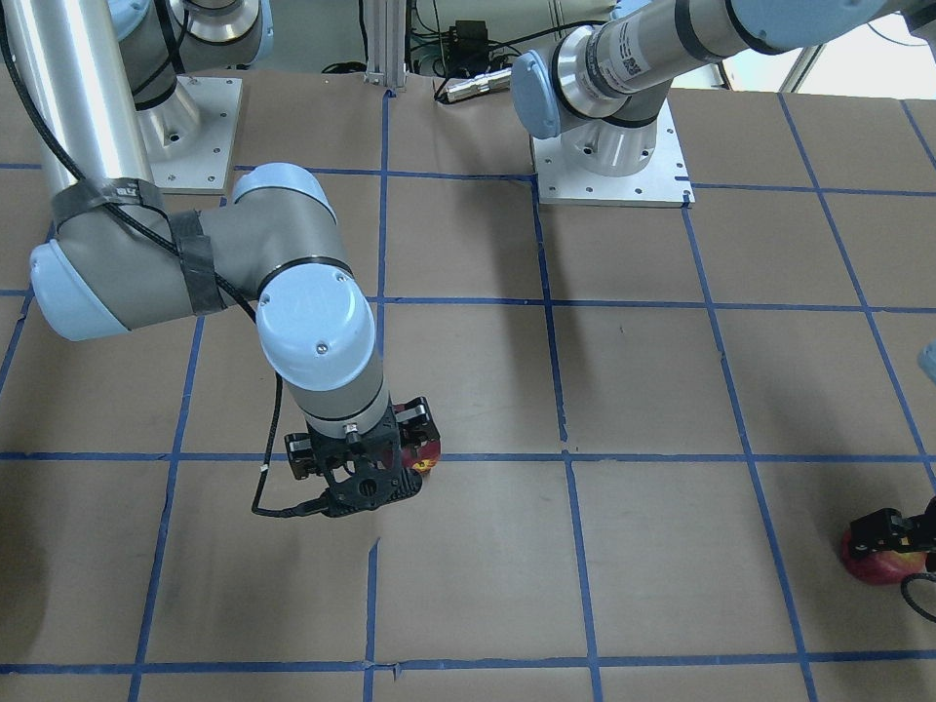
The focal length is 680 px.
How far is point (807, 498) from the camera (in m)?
0.855
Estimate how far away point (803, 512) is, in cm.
84.2
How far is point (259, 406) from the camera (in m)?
0.878
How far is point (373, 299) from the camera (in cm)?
97.2
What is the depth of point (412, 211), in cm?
105.4
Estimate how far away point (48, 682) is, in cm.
71.1
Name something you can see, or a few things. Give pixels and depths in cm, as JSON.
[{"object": "aluminium frame post", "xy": [386, 19], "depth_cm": 108.8}]
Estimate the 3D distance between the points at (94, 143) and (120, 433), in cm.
46.6
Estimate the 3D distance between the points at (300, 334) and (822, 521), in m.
0.725
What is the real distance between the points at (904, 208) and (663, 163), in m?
0.395
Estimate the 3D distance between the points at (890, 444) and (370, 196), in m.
0.810
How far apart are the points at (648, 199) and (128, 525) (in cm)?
88.0
